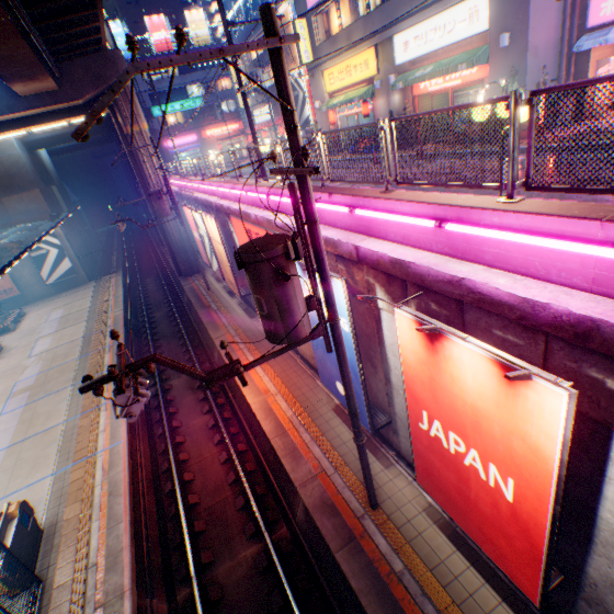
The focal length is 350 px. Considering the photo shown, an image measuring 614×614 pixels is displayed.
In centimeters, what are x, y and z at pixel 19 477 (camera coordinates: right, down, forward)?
(-1027, 606, 1215)

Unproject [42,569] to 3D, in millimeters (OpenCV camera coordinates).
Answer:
(-6992, 6915, 9058)

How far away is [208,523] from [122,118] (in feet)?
80.0

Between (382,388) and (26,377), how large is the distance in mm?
19908

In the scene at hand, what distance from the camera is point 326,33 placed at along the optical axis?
2266 centimetres

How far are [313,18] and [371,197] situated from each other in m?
22.8

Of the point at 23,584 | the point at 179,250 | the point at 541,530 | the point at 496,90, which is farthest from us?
the point at 179,250

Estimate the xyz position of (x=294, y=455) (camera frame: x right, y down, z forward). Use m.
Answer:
(-0.40, 4.46, 10.63)

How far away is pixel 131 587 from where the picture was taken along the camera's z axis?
27.1 feet

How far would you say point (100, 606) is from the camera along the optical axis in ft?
26.4

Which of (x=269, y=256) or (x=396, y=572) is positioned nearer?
(x=269, y=256)

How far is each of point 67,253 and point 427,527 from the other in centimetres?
3582

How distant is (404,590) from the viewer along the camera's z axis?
724 centimetres

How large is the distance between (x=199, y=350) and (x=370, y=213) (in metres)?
15.4

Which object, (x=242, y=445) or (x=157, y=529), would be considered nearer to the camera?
(x=157, y=529)

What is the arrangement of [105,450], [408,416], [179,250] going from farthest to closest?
[179,250] > [105,450] > [408,416]

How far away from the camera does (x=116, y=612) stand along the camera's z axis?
25.8 ft

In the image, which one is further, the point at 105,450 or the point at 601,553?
the point at 105,450

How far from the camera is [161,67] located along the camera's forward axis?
3.84m

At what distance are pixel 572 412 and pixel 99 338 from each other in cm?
2349

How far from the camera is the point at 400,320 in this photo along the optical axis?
5.75 meters

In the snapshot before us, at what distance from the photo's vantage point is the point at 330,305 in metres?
6.13

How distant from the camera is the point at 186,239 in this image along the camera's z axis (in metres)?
27.1
